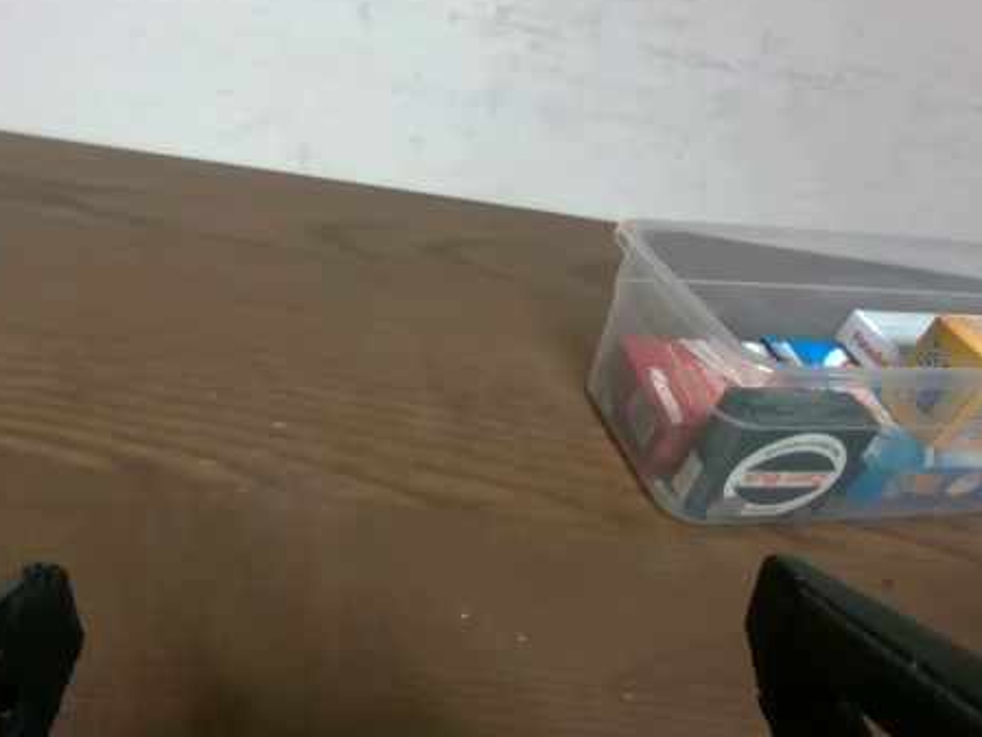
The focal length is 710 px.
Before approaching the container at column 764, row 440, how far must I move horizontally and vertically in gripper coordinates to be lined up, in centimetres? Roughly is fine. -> Right by 15 centimetres, down by 9 centimetres
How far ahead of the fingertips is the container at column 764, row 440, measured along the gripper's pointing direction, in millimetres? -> 178 millimetres
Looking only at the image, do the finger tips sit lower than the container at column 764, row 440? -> Yes
